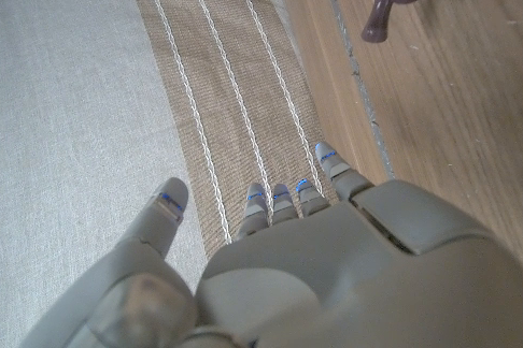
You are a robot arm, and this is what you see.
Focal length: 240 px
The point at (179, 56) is 278 millimeters above the table.
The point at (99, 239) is 516 millimeters above the table.
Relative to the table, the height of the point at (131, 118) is 414 millimeters.
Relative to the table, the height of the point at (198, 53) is 232 millimeters.
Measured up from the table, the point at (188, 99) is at 278 millimeters.
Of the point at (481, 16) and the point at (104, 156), the point at (104, 156) is higher.
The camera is 117 millimeters above the table.
